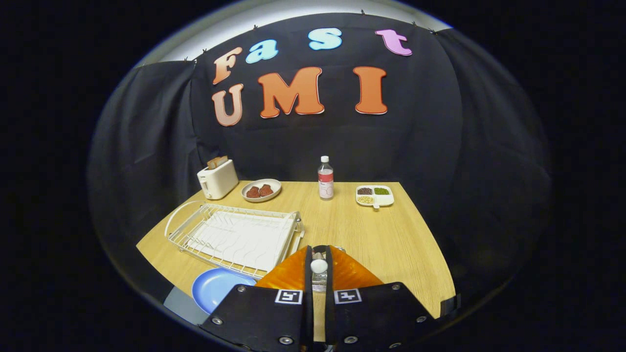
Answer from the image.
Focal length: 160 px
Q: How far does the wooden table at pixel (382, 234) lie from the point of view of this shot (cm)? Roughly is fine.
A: Roughly 42 cm.
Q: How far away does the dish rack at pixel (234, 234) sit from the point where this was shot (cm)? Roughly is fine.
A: Roughly 44 cm.
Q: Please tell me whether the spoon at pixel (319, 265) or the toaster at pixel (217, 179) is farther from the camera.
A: The toaster.
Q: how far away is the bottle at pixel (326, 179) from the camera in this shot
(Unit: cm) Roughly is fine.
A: Roughly 58 cm.
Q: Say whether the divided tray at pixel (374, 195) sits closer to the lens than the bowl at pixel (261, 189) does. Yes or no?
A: Yes.
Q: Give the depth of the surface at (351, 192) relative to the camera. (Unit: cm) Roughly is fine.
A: Roughly 65 cm.
